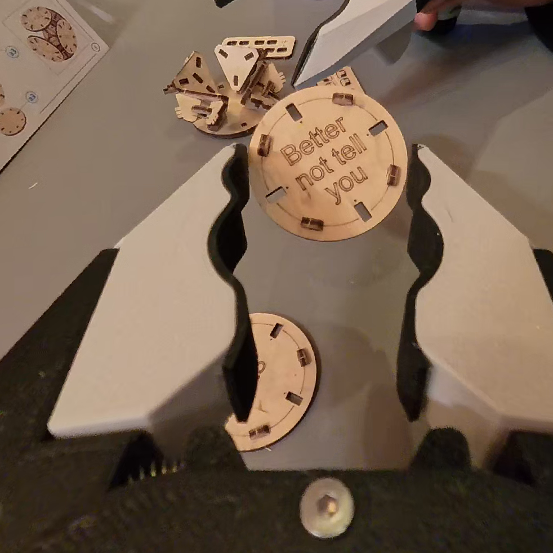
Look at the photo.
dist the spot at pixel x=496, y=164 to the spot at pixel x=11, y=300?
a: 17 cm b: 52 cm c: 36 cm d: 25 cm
d
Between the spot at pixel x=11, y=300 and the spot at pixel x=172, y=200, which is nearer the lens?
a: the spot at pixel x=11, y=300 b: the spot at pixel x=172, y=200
b
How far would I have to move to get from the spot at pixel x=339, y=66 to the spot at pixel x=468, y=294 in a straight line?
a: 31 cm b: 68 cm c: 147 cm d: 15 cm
d
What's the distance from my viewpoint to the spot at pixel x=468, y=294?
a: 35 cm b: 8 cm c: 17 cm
b
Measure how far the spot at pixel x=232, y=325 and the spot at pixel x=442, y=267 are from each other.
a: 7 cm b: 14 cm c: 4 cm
c
